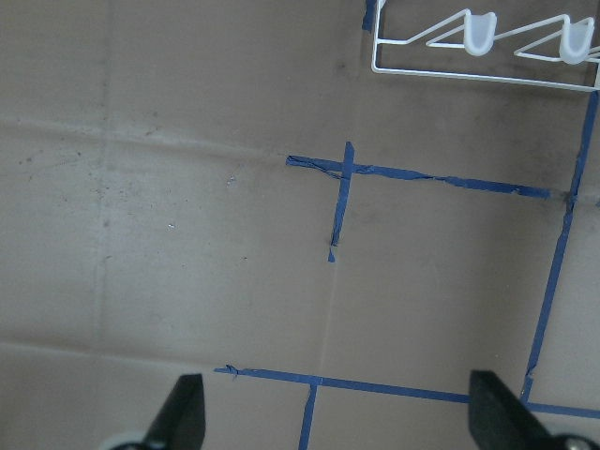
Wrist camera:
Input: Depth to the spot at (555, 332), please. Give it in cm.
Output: ~48.4 centimetres.
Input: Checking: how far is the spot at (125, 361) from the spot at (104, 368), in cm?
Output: ~2.6 centimetres.
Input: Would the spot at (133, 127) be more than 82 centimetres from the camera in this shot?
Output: No.
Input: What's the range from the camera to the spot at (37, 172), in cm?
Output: ~45.6 centimetres.
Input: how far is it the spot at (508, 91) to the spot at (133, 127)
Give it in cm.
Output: ~38.3 centimetres.
